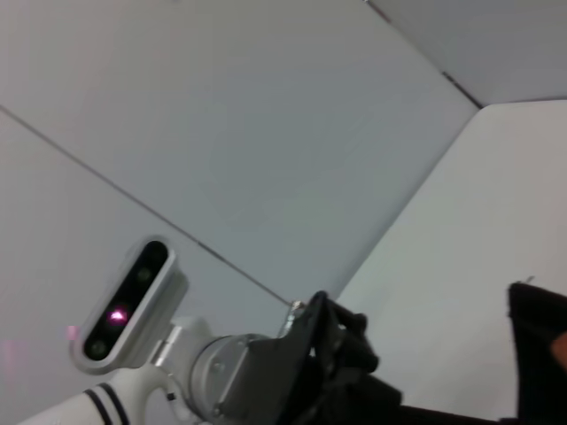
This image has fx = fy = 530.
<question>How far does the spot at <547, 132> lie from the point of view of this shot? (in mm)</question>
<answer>616</answer>
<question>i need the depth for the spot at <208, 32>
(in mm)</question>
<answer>699</answer>
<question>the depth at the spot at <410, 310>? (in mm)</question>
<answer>613</answer>
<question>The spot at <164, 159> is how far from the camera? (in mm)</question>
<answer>711</answer>
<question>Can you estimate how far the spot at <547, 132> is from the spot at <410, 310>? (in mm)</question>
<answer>255</answer>
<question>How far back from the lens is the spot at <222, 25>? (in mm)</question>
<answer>701</answer>
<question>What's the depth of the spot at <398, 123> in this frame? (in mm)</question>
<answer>783</answer>
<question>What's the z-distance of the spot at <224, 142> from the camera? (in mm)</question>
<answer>726</answer>
